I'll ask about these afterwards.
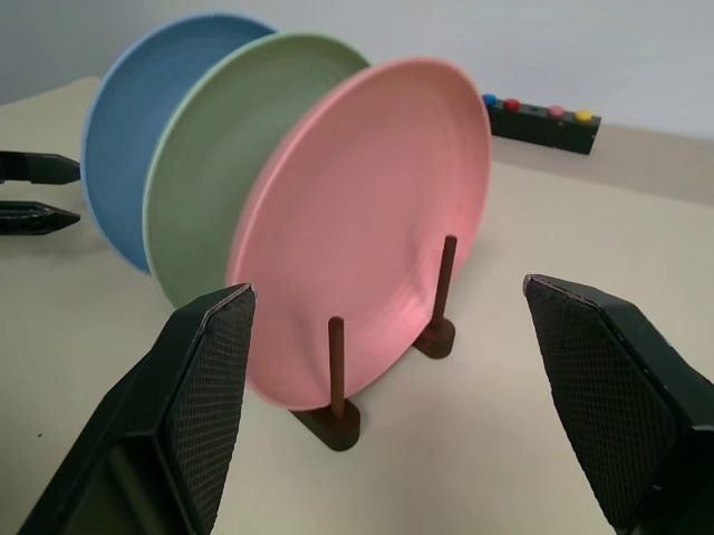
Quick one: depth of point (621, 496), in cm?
6.8 centimeters

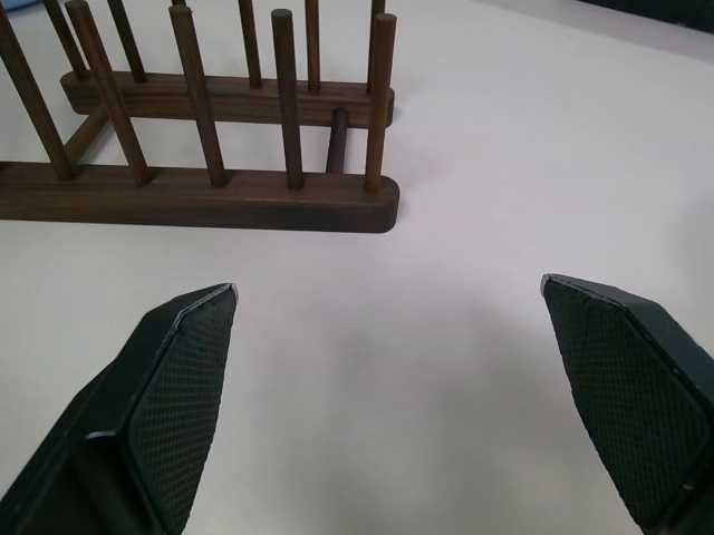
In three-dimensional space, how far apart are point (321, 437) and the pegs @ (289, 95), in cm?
13.1 centimeters

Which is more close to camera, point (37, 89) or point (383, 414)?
point (383, 414)

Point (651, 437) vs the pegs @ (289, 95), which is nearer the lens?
point (651, 437)

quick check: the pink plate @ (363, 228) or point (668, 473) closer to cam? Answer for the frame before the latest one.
point (668, 473)

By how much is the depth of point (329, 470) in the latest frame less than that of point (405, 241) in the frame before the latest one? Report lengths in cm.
14.8 centimeters

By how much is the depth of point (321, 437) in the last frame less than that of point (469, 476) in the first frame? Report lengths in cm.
8.9 centimeters

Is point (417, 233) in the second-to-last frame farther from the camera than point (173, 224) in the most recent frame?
yes

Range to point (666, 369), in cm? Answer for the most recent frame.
6.4 centimeters

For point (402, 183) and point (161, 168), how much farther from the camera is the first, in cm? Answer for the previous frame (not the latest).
6.2 centimeters

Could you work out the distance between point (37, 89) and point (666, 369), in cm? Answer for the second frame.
23.5 centimeters

